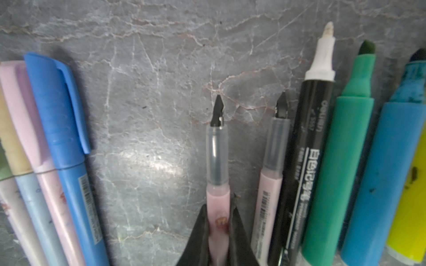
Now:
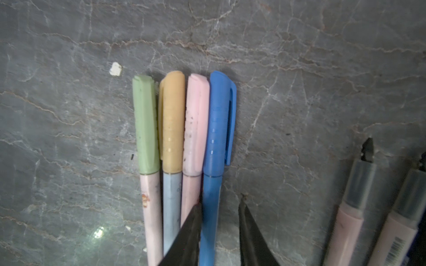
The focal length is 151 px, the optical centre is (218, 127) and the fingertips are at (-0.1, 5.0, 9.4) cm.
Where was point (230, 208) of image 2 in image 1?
[110, 198]
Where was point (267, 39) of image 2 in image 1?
[93, 5]
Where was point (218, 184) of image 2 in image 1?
[76, 175]
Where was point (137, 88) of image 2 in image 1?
out of view
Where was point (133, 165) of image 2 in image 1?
out of view
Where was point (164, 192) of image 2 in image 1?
[23, 196]
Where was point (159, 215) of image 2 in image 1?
[28, 221]
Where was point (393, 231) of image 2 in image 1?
[262, 186]
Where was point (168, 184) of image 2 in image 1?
[23, 186]
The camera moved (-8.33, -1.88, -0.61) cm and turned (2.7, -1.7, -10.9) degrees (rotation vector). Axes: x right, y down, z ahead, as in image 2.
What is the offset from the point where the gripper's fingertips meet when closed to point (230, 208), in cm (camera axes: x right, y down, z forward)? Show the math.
Same point in image 1: (110, 198)
Lens distortion: small
Without the rotation = (110, 198) rotated by (-2.7, 1.7, 10.9) degrees = (103, 184)
Shift in x = 103 - 230 = -127 px
Pixels from centre = 103 - 218 = -115 px
Depth = (focal length * move right - pixels from centre * move ahead) / shift = (151 * (-8.33) - (-115) * (-0.61)) / (-127) = (-1257.83 - 70.15) / (-127) = -1327.98 / (-127) = 10.5 cm
Right of the camera ≈ 0.8 cm
Down from the camera ≈ 5.3 cm
Offset = (right, down, depth) - fingertips = (0.8, 5.3, 10.5) - (-0.1, 5.0, 9.4) = (0.9, 0.3, 1.1) cm
Would the fingertips close on that exact spot? maybe
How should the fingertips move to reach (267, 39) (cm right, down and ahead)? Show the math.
Same point in image 1: (93, 5)
Lens distortion: small
Without the rotation = (93, 5) rotated by (-2.7, 1.7, 10.9) degrees = (128, -1)
Shift in x = 128 - 267 = -139 px
Pixels from centre = 128 - 218 = -90 px
Depth = (focal length * move right - pixels from centre * move ahead) / shift = (151 * (-8.33) - (-90) * (-0.61)) / (-139) = (-1257.83 - 54.9) / (-139) = -1312.73 / (-139) = 9.4 cm
Right of the camera ≈ 3.1 cm
Down from the camera ≈ -5.2 cm
Offset = (right, down, depth) - fingertips = (3.1, -5.2, 9.4) - (-0.1, 5.0, 9.4) = (3.2, -10.2, 0.0) cm
Would the fingertips close on that exact spot? no
